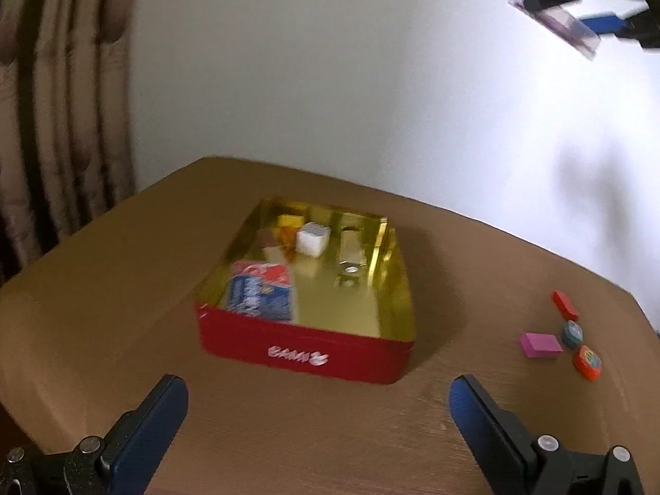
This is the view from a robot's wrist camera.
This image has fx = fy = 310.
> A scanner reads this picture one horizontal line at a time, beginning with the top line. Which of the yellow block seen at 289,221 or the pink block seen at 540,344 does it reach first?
the yellow block
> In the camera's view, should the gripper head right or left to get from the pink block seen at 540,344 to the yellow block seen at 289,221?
left
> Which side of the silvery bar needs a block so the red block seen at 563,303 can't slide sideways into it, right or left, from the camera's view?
right
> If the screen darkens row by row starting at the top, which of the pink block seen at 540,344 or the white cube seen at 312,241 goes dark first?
the white cube
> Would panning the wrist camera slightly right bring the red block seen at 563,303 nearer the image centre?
yes
